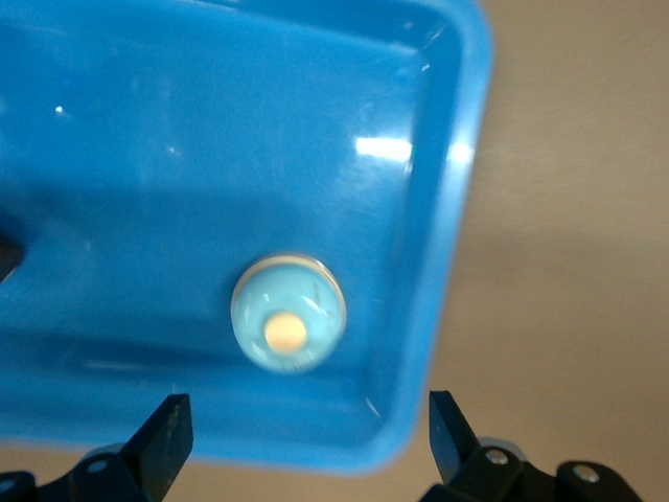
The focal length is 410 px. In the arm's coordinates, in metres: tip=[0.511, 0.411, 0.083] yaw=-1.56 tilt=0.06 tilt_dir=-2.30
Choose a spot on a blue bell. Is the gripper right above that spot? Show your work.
Blue bell: pixel (287, 313)
Where the gripper would land: (311, 352)
Offset right in the image: about -0.012 m
Offset up in the image: about 0.023 m
Image right, in the arm's axes = (cos(yaw), sin(yaw)) = (cos(-1.56), sin(-1.56)) = (0.011, -1.000)
Image up, in the arm's axes = (-sin(yaw), cos(yaw)) = (1.000, 0.011)
Move = offset right * image right + offset up * image up = -0.012 * (0.011, -1.000) + 0.023 * (1.000, 0.011) = (0.023, 0.012) m
New position = tip + move = (0.511, 0.411) + (0.023, 0.012) = (0.534, 0.423) m
Distance to move = sqrt(0.023^2 + 0.012^2) = 0.026 m
Lined up (within 0.02 m)? 0.026 >= 0.02, so no
